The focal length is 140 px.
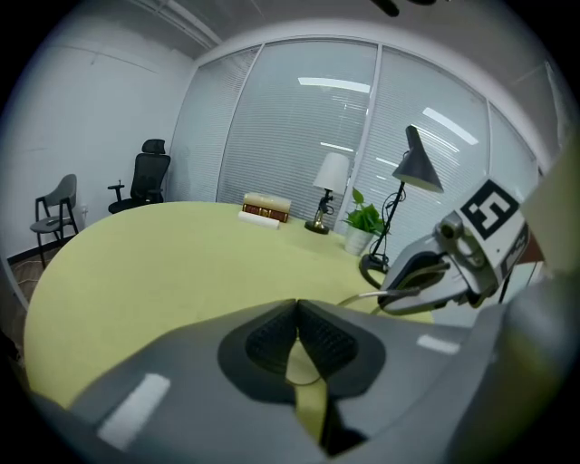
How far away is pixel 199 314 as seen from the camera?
5.39 inches

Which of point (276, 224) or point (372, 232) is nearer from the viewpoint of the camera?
point (372, 232)

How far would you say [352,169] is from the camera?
0.792 m

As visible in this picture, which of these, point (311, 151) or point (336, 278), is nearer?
point (336, 278)

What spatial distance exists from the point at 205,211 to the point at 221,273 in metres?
0.403

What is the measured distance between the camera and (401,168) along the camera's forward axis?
265 mm

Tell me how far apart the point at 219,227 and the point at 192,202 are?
348 millimetres

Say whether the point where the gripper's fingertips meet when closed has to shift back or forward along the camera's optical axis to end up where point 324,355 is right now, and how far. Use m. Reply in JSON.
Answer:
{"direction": "back", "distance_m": 0.045}

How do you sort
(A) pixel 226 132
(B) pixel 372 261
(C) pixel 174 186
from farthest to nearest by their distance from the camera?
1. (C) pixel 174 186
2. (A) pixel 226 132
3. (B) pixel 372 261

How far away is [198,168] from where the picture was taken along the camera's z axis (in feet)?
3.853

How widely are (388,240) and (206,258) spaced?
100.1 centimetres

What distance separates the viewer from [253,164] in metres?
0.990

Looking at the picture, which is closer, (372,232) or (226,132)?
(372,232)

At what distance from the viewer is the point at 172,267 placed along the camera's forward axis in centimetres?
18.8

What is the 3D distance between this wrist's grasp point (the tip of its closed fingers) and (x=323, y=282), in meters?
0.180

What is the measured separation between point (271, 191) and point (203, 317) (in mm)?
942

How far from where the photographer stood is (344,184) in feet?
1.965

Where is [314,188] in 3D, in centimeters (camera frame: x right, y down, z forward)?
(14.9, -27.8, 89.3)

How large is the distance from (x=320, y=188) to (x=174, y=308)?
2.982ft

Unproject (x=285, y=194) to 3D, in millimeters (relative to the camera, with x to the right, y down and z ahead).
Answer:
(-50, -257, 961)

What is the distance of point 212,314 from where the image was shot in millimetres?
143

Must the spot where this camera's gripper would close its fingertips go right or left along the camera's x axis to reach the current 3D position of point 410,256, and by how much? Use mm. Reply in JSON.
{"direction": "right", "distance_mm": 143}

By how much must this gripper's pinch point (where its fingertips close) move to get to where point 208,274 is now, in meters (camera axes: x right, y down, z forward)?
(-0.152, 0.023, 0.098)

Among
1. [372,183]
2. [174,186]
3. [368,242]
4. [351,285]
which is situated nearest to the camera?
[351,285]

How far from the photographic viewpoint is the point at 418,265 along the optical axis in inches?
5.33

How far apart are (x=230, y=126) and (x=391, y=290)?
1.469 metres

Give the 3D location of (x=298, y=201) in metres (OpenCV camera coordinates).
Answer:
(0.040, -0.200, 0.943)
